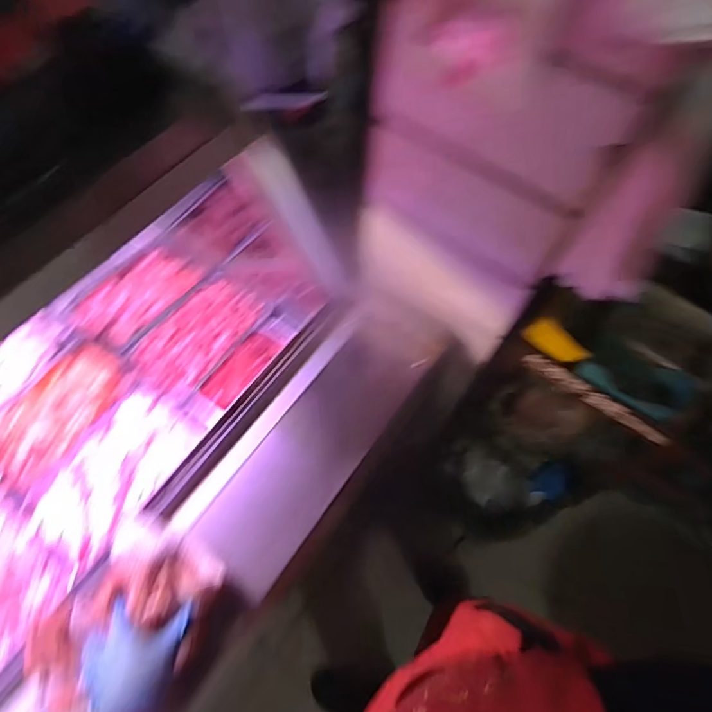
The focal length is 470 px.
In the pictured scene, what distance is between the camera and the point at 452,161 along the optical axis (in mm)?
603

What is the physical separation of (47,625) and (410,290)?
0.71 m

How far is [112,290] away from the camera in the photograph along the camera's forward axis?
1180 mm

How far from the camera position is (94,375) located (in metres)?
1.01

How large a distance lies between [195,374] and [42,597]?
481 millimetres

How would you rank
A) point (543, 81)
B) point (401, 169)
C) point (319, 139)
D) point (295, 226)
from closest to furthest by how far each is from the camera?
point (543, 81) → point (401, 169) → point (295, 226) → point (319, 139)

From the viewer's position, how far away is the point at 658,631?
4.220 feet

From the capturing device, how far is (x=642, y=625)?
4.328ft

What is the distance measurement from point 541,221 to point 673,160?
0.503 feet

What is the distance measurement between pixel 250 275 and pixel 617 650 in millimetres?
1437

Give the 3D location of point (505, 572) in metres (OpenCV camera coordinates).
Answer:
(0.495, 0.719, 1.566)

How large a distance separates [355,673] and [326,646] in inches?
4.55

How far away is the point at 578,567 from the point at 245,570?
48.21 inches

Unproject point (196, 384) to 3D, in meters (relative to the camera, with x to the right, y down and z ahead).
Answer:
(-0.350, 0.063, 1.039)

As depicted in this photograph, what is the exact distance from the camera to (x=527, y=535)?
5.162 feet

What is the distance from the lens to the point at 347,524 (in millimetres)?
1427

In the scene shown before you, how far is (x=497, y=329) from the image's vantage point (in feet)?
2.52

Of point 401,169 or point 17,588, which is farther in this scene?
point 17,588

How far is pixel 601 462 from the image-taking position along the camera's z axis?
119.7 cm

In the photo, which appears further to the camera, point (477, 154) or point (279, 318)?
point (279, 318)

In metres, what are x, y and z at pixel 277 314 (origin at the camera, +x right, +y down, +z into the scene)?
(-0.189, -0.099, 1.132)

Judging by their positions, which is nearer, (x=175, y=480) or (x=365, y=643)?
(x=175, y=480)

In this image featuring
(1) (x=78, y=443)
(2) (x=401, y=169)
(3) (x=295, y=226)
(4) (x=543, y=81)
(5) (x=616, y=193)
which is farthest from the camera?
(1) (x=78, y=443)
